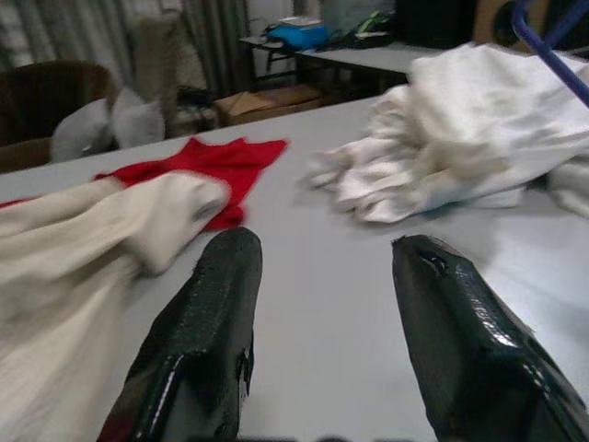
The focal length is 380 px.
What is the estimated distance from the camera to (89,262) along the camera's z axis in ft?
0.85

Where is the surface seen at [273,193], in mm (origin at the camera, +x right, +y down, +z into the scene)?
(-27, -32, 435)

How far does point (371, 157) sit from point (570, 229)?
0.20 meters

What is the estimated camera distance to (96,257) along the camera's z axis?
0.855 feet

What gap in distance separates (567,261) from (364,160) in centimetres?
20.7

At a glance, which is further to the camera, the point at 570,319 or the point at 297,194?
the point at 297,194

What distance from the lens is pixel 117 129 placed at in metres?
1.18

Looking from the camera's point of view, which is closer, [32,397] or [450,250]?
[450,250]

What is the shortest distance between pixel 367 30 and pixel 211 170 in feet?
3.56

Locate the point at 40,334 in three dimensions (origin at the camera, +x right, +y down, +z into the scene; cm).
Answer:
(-15.5, 6.9, 22.5)

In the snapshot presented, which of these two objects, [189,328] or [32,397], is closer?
[189,328]

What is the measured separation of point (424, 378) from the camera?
82 millimetres

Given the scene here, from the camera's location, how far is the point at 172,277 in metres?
0.32

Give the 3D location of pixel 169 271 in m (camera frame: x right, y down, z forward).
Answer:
(-0.111, 0.044, 0.327)

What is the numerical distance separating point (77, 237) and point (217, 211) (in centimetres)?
13.1

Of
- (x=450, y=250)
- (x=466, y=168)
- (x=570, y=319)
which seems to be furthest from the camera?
(x=466, y=168)

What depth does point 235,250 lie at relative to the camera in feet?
0.27

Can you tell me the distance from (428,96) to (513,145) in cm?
11.9

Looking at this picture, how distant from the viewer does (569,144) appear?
0.36m

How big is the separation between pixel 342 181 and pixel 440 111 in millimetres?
117

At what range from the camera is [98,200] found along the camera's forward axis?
0.35 m

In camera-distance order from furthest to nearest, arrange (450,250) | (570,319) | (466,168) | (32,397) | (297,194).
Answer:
(297,194) > (466,168) > (570,319) > (32,397) > (450,250)

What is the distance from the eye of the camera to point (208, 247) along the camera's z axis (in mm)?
87
